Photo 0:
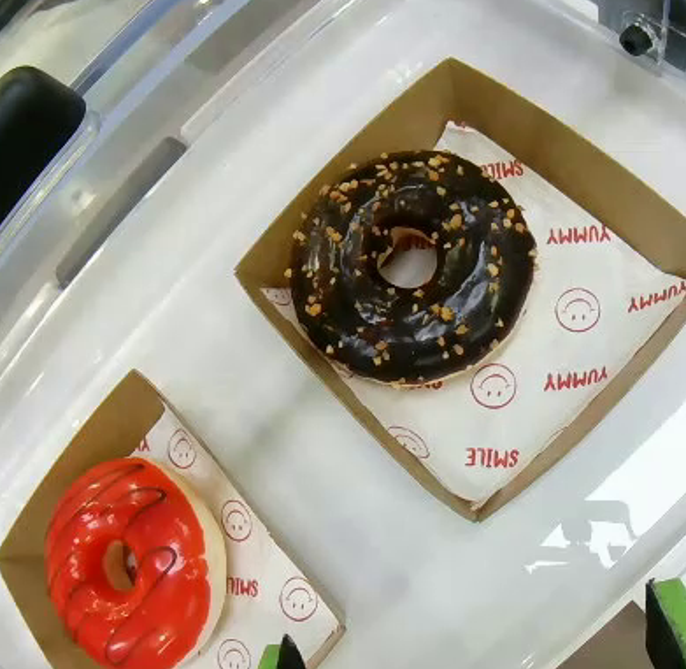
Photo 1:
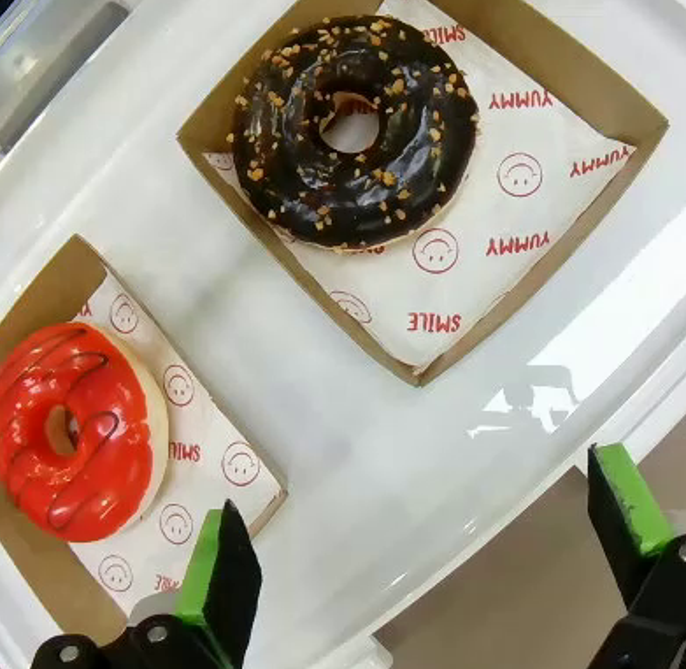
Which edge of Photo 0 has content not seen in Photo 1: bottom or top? Top.
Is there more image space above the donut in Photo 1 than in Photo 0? No.
